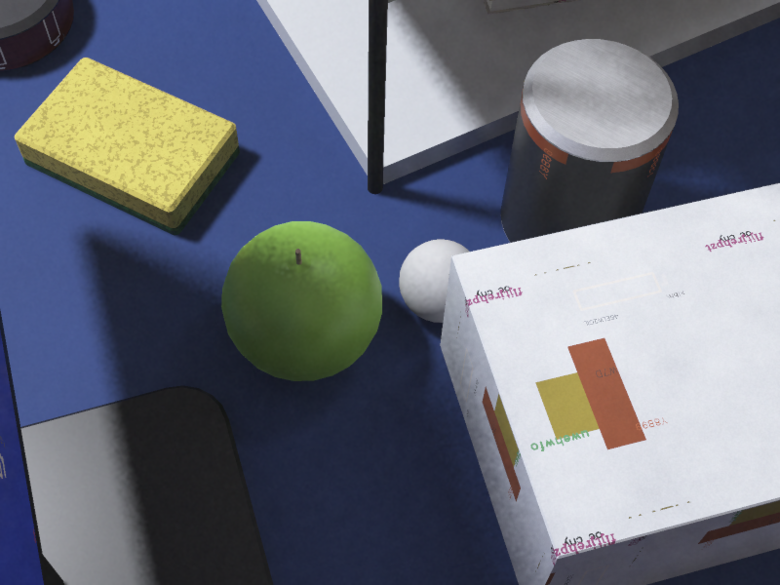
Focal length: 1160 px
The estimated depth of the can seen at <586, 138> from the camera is 53.4 cm.
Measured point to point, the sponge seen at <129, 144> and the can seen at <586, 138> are 25.2 cm apart.
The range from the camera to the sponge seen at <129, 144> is 63.2 cm.
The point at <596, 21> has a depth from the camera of 69.6 cm.
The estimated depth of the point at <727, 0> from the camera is 70.7 cm.
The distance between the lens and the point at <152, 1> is 71.9 cm.
